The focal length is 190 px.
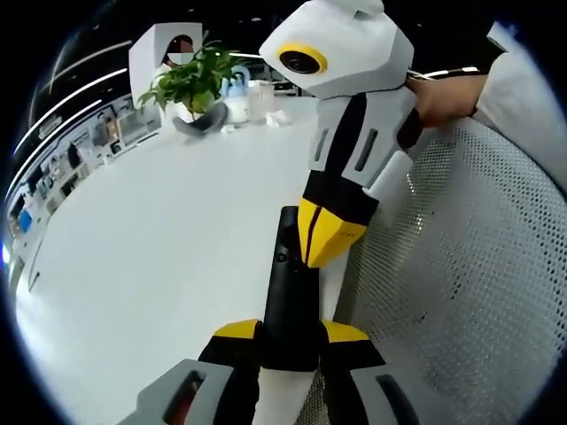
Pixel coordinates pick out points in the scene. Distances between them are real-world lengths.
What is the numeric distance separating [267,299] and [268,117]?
1.592 ft

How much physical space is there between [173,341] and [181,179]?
0.876 ft

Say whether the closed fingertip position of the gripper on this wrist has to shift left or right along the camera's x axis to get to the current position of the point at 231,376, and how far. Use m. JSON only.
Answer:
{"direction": "left", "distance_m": 0.020}

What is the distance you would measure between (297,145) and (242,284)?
11.97 inches

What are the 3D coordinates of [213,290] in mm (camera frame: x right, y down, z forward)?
(-67, 55, 141)

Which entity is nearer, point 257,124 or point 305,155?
point 305,155

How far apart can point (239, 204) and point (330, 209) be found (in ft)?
0.46

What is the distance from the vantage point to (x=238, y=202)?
0.740 ft

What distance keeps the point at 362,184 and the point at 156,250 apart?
0.699 feet

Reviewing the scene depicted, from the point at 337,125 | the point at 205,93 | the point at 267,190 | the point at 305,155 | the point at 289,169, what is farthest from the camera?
the point at 205,93

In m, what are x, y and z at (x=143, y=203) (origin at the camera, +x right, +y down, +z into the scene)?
(-0.248, -0.037, 0.238)

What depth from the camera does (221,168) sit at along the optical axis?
0.30 meters

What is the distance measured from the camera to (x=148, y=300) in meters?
0.13

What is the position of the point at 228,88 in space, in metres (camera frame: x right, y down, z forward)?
(-0.200, -0.420, 0.439)

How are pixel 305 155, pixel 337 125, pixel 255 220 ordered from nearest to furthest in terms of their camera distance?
pixel 337 125 → pixel 255 220 → pixel 305 155

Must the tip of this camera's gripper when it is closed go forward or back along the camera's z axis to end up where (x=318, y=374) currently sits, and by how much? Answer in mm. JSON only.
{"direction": "back", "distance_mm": 31}

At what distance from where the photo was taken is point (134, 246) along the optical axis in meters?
0.17

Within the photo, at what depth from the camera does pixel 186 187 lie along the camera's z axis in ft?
0.85

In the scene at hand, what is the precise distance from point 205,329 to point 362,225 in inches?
5.35

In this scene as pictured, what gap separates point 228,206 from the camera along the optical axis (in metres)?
0.22

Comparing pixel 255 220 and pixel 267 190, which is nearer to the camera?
pixel 255 220

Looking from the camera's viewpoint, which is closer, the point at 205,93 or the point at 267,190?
the point at 267,190

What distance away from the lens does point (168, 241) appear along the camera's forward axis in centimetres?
18.0

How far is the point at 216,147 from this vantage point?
37.7 centimetres

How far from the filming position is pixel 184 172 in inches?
11.84

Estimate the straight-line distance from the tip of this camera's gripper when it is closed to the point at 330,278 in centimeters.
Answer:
4.3

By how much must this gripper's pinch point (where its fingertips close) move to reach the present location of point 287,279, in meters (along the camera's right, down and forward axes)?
(-0.002, -0.009, 0.014)
